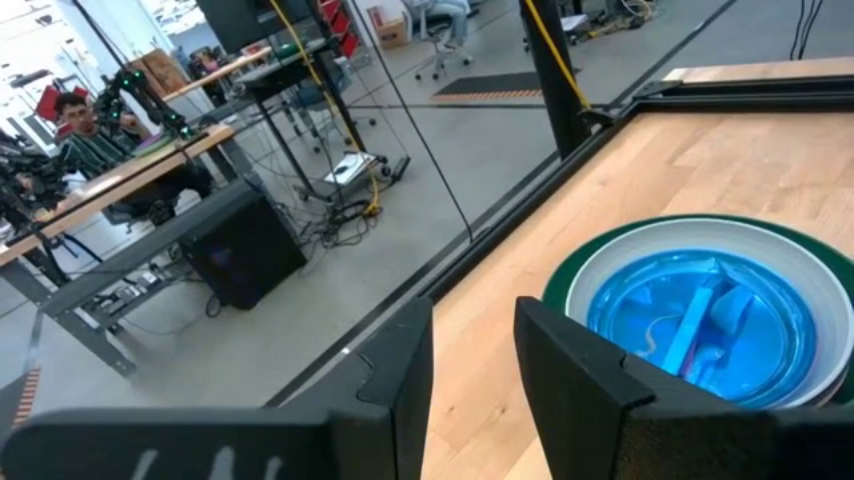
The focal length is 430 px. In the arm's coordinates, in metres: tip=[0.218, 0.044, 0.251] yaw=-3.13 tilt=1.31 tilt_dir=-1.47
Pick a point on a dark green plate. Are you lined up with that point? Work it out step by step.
Dark green plate: at (831, 258)
Where the gripper would land if lowered vertically: below the picture
Offset right in the picture ~ 0.257 m
Offset up in the picture ~ 0.201 m
Picture right, in the arm's axes = (cos(yaw), sin(yaw)) = (cos(-3.13), sin(-3.13)) = (-1.000, -0.012)
Picture up, in the arm's axes = (-sin(yaw), cos(yaw)) = (0.012, -1.000)
Move = offset right * picture right + offset up * picture up = 0.257 * (-1.000, -0.012) + 0.201 * (0.012, -1.000) = (-0.255, -0.204) m
Target = tip + move = (0.218, 0.044) + (-0.255, -0.204) = (-0.037, -0.160) m
Distance to move = sqrt((-0.255)**2 + (-0.204)**2) = 0.327 m
Lined up (within 0.02 m)? 0.327 >= 0.02, so no
